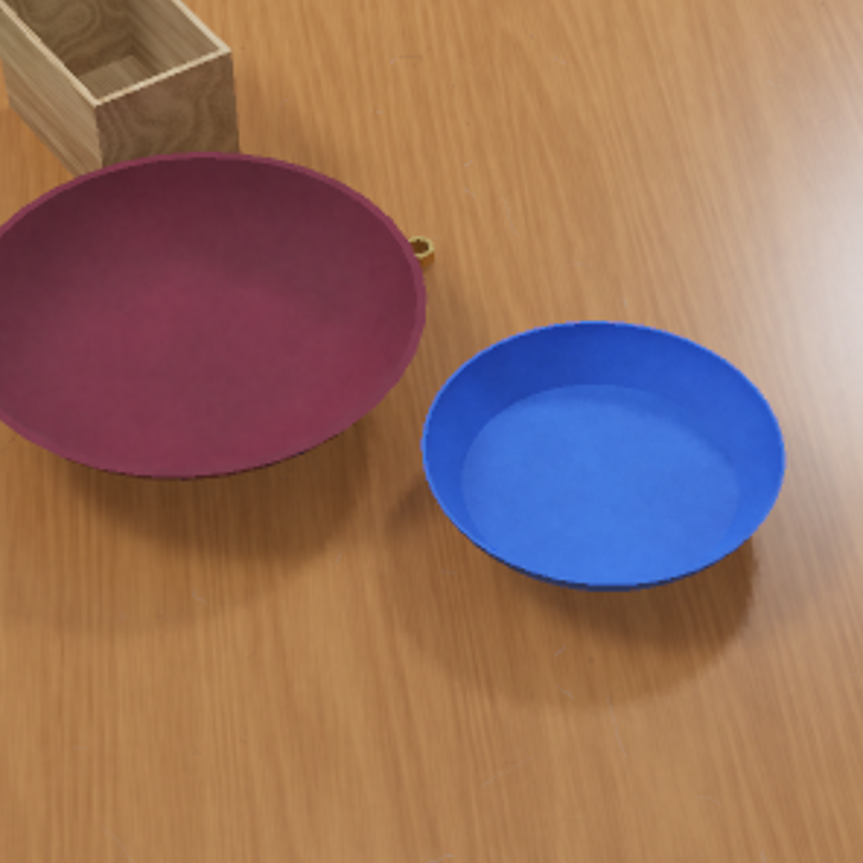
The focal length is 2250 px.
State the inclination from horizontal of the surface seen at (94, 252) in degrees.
about 36 degrees

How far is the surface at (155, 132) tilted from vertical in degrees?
about 0 degrees

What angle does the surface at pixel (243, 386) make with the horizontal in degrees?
about 0 degrees

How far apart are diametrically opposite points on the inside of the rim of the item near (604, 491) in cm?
about 10.3 centimetres

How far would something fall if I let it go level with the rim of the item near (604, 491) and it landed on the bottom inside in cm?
about 1.5 centimetres

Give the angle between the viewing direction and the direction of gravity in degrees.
about 44 degrees

